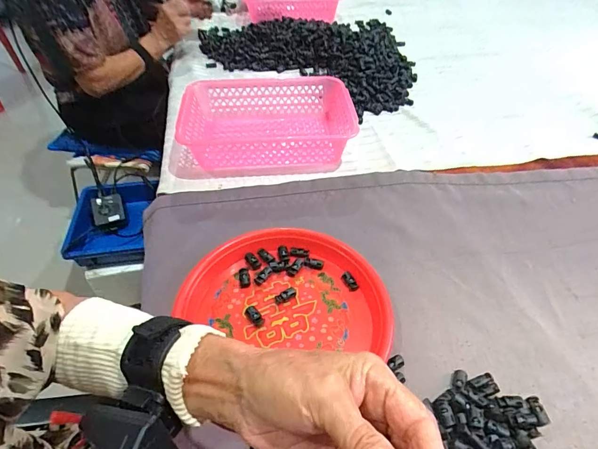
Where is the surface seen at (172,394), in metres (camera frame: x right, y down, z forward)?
(-0.081, 0.108, 0.237)

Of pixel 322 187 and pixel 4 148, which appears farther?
pixel 4 148

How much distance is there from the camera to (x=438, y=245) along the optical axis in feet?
1.817

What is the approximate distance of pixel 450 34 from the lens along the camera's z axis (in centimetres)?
111.5

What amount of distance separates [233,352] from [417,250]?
0.391 meters

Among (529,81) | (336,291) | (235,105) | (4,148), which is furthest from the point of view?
(4,148)

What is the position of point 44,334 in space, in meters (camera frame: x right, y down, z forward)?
(-0.190, 0.082, 0.278)

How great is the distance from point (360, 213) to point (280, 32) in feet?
2.172

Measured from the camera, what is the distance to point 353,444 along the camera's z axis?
0.173 m

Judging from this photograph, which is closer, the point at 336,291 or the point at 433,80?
the point at 336,291

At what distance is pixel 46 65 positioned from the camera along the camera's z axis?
0.901 metres

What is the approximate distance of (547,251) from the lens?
1.805 ft

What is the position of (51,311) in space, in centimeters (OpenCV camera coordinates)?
(-19.6, 6.9, 29.4)

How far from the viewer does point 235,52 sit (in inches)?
39.31

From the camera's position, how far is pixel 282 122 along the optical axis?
78.6cm

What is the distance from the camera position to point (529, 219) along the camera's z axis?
0.594 metres

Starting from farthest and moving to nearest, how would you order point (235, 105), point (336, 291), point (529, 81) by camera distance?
point (529, 81)
point (235, 105)
point (336, 291)

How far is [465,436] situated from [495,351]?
13.5cm

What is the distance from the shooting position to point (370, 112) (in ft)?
2.670

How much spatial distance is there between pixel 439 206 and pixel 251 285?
33.3cm

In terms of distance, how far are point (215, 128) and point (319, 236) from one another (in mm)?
363

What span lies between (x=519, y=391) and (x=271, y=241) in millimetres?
348

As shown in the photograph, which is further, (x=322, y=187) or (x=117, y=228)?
(x=117, y=228)
